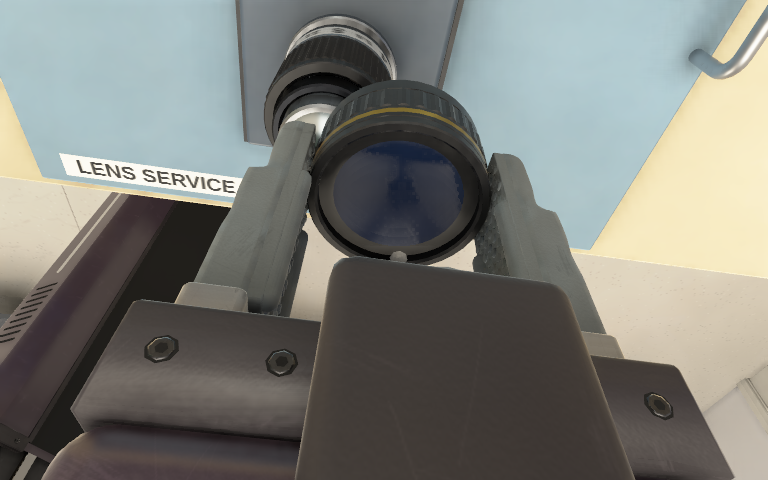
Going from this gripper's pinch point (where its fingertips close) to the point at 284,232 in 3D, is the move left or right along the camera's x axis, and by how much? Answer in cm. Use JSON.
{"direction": "left", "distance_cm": 2.8}

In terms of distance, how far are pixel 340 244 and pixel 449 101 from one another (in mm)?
59

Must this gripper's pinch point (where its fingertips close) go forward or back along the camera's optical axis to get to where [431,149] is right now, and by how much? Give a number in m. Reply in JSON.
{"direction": "back", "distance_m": 0.024}

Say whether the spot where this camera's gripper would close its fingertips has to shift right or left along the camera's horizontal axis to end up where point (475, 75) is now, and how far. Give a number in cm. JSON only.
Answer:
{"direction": "right", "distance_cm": 5.0}

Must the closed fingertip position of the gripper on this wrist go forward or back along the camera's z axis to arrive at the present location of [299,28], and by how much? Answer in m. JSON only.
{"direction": "forward", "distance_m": 0.078}

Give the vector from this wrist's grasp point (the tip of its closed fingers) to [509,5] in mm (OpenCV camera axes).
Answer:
(63, -104, 87)

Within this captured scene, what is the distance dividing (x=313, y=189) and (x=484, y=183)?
5.2 centimetres

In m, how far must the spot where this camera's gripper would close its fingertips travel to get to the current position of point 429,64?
0.117

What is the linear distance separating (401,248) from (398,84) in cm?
5.5

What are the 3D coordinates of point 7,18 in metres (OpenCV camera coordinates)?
(-0.213, -0.125, 0.254)

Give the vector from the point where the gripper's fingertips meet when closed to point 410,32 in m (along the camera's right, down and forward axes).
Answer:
(0.009, -0.085, 0.078)

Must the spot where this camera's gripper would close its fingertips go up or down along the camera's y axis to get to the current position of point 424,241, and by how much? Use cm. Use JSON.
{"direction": "down", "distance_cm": 2.4}

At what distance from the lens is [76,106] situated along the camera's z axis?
28.8 centimetres

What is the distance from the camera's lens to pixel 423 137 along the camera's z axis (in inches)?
5.12

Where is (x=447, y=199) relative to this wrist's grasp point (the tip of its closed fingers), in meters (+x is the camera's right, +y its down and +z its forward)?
(0.015, 0.010, -0.012)

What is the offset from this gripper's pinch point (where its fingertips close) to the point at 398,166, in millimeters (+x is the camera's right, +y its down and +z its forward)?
(-1, 1, -20)

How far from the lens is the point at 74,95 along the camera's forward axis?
0.283m

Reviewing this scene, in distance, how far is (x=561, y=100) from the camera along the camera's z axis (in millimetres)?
278

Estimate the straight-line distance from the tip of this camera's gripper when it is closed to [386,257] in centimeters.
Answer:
3.0

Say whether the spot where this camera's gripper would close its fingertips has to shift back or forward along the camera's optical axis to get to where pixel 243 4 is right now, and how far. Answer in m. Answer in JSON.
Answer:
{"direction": "forward", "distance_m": 0.071}
